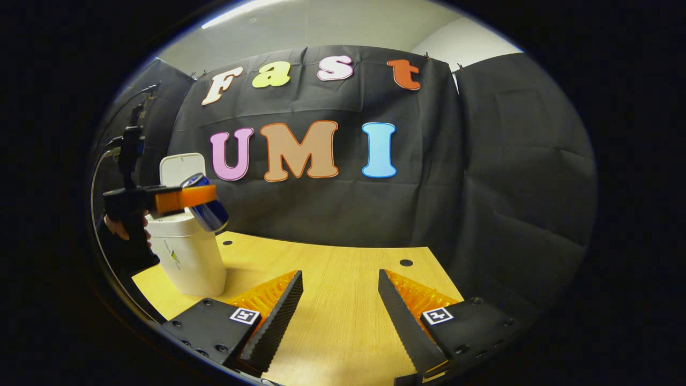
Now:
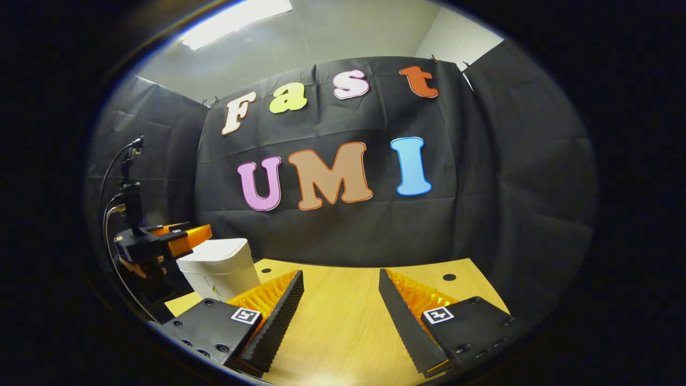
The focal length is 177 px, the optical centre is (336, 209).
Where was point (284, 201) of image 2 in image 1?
[251, 171]
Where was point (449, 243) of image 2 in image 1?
[409, 229]
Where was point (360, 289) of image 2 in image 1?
[318, 268]
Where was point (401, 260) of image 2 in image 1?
[359, 241]
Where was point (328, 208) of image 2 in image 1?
[293, 181]
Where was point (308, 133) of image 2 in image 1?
[284, 108]
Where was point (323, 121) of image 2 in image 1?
[301, 98]
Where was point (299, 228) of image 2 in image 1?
[262, 200]
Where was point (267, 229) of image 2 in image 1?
[231, 199]
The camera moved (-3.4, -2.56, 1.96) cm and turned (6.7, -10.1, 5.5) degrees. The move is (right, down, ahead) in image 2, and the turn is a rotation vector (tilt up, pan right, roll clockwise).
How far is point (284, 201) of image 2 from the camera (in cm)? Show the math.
Same point in image 1: (251, 171)
Lens distortion: too large to triangulate
Depth ~ 84.7 cm
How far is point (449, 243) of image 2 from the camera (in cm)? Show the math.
Same point in image 1: (409, 229)
Lens distortion: too large to triangulate
Depth ~ 67.7 cm
